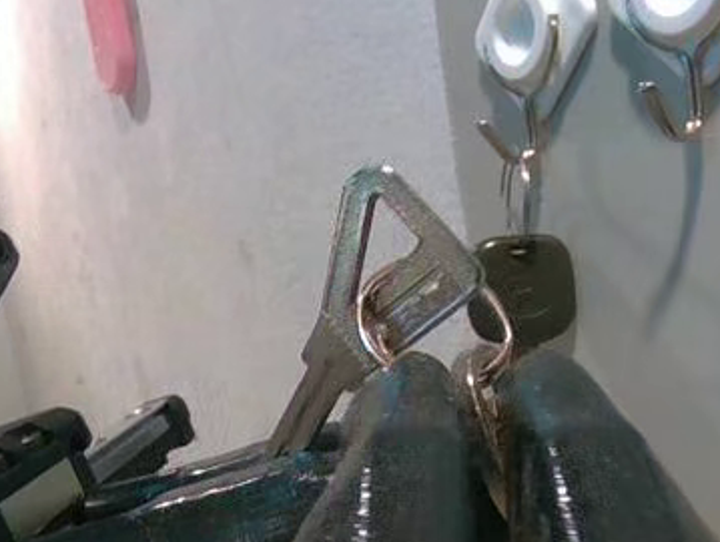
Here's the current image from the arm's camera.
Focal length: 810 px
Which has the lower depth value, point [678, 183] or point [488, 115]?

Point [678, 183].

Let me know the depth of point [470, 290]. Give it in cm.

12.1 cm.

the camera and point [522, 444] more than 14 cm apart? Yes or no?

No.

